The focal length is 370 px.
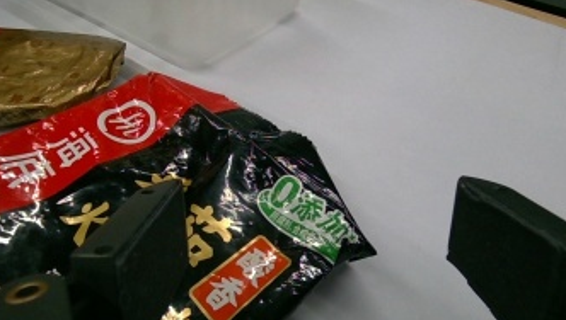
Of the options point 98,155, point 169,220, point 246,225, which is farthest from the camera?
point 98,155

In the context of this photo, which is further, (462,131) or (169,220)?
(462,131)

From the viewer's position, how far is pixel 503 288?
2.97 inches

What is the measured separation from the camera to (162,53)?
253mm

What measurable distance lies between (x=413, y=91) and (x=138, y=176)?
0.181 meters

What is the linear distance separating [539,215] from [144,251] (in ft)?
0.258

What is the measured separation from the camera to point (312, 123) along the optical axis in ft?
0.722

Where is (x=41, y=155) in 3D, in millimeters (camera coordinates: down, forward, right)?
(-2, 155, -101)

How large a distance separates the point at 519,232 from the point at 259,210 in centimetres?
8.7

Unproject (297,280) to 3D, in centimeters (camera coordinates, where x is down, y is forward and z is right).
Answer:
(4.0, 12.1, 0.5)

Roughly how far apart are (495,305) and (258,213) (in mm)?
82

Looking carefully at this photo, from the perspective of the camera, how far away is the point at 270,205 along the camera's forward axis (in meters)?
0.139

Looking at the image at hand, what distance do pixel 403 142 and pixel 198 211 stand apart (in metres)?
0.129

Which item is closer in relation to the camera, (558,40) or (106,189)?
(106,189)

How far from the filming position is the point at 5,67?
203mm

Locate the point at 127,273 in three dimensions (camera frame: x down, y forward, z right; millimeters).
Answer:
(20, 65, -28)

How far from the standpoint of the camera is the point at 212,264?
12.4 centimetres

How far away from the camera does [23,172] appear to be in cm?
14.7

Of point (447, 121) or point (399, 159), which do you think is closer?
point (399, 159)

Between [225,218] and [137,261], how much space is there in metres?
0.066

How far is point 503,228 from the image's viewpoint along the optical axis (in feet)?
0.246

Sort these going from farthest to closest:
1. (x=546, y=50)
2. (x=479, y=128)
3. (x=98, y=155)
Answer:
1. (x=546, y=50)
2. (x=479, y=128)
3. (x=98, y=155)

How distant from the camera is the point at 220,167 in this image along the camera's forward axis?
0.151 meters
